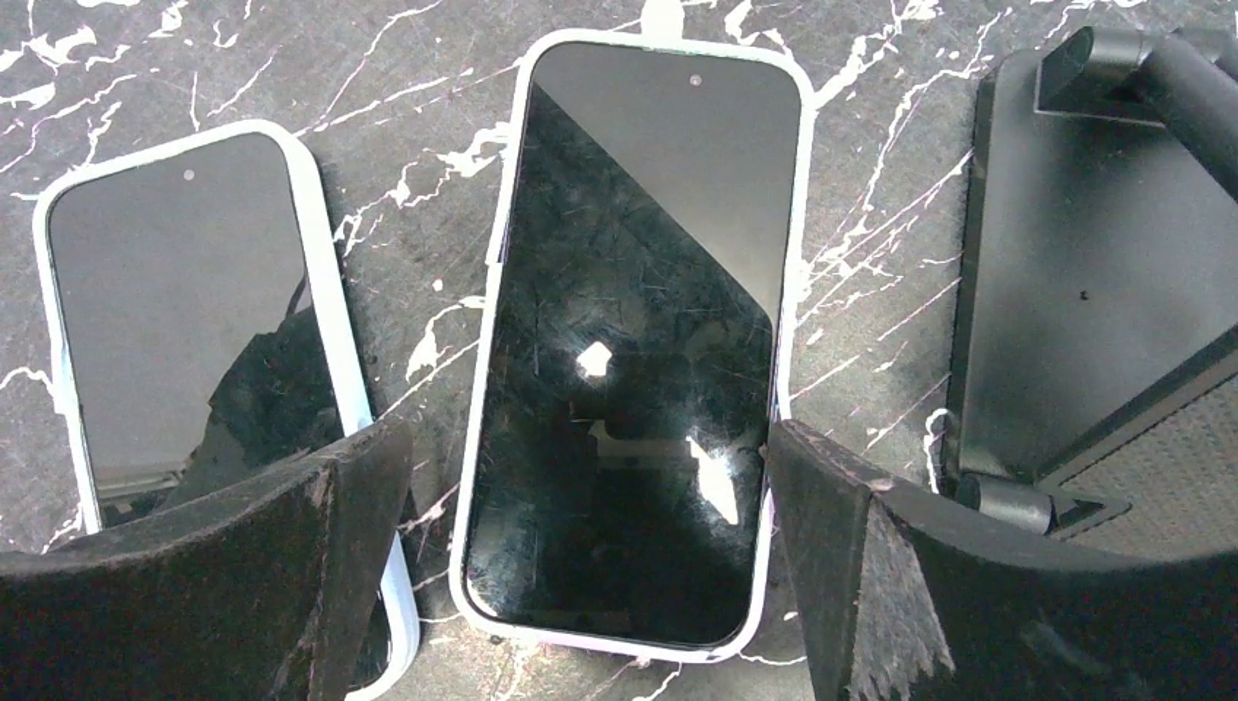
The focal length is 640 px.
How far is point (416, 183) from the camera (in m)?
0.17
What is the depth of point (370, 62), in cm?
17.8
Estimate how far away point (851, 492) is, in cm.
10.0
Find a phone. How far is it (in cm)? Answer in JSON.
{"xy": [612, 541], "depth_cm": 15.3}
